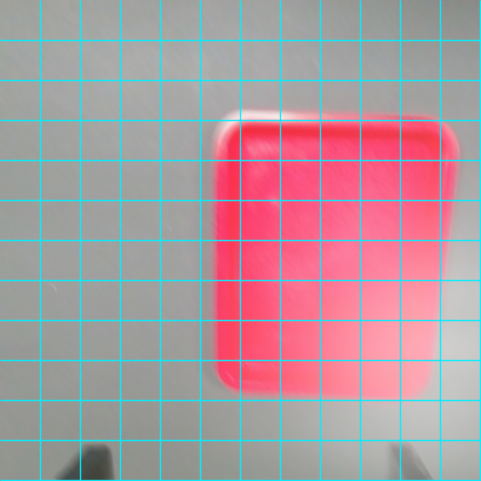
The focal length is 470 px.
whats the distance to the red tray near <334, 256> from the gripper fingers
43.0 centimeters
